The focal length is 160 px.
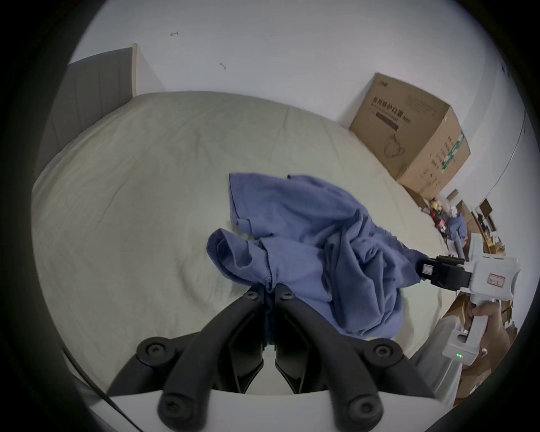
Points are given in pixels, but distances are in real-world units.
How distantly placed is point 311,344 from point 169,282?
0.571 ft

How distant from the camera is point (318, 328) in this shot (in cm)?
5.8

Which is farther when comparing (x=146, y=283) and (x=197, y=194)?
(x=197, y=194)

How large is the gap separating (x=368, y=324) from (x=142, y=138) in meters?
0.59

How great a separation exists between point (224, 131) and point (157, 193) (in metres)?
0.27

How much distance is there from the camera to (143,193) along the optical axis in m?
0.21

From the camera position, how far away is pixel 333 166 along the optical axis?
1.428 feet

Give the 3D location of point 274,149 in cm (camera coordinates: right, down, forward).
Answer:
(1.0, -17.6, 39.5)

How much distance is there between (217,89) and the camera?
2.357 feet

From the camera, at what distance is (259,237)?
0.22 metres

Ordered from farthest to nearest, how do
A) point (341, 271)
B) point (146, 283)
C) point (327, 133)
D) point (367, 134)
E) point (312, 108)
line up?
point (312, 108) → point (367, 134) → point (327, 133) → point (341, 271) → point (146, 283)

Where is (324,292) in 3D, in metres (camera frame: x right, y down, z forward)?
(0.070, 0.100, 0.186)

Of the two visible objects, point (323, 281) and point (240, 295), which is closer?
point (240, 295)

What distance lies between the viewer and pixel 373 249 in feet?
0.66

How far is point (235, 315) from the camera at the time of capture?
0.07 metres

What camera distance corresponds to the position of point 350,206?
0.24m

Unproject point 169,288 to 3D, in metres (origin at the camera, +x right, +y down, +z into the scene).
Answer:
(-0.119, 0.084, 0.151)

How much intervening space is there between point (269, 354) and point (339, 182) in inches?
15.58

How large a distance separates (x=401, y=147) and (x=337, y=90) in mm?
554

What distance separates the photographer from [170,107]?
1.498ft

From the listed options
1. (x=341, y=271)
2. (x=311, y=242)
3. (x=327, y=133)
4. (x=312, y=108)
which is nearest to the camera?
(x=341, y=271)

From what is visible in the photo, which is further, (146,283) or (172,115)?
(172,115)

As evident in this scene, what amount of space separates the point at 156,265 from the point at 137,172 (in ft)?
0.67
